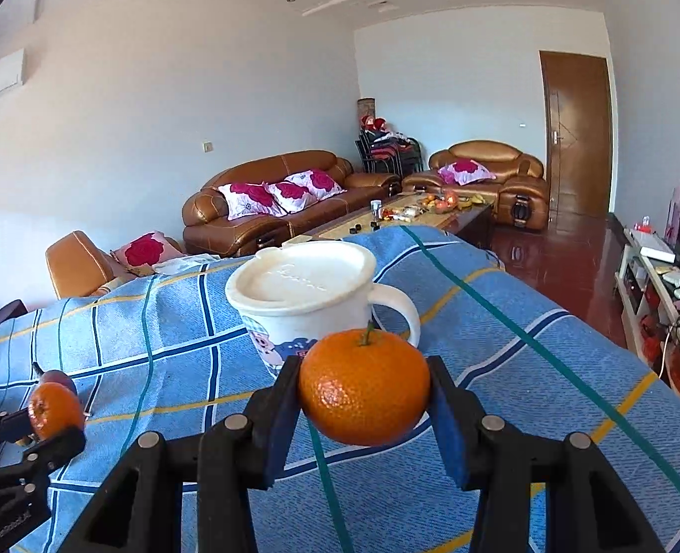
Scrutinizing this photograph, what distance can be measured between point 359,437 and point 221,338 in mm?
232

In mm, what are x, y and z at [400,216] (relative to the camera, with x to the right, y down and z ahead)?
(346, -344, 1712)

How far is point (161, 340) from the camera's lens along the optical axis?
27.6 centimetres

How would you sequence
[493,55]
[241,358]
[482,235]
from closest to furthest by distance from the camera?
[241,358] → [482,235] → [493,55]

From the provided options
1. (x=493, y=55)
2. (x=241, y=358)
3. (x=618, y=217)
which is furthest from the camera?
(x=493, y=55)

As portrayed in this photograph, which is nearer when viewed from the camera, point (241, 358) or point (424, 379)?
point (424, 379)

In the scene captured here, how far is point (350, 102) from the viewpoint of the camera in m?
3.861

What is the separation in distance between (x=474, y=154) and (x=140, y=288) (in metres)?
3.586

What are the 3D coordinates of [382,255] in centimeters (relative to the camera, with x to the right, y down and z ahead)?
(4.6, -2.2, 32.4)

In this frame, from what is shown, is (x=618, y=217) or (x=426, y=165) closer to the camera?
(x=618, y=217)

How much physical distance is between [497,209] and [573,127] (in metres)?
1.772

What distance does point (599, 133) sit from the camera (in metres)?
2.384

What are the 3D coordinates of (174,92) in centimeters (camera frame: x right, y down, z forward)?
(-151.9, -164.6, 209.9)

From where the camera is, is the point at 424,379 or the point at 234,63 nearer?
the point at 424,379

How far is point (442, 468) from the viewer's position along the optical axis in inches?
5.52

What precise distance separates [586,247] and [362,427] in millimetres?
3120

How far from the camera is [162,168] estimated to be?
2.210m

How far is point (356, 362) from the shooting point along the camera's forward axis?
0.095 m

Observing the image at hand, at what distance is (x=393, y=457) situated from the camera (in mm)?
158

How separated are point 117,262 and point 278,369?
195.9 centimetres

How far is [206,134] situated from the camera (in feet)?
8.106

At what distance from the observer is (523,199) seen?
8.036 feet

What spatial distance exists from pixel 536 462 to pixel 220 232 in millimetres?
2247
